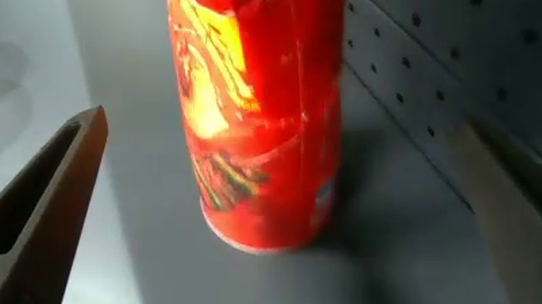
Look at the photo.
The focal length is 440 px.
[request] Point to the standing can, then give the depth in cm.
[reply] x=257, y=96, 13.2 cm
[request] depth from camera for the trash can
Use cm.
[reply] Not in the image
[request] Point x=157, y=222 and point x=348, y=168: distance in cm?
[reply] 10.4
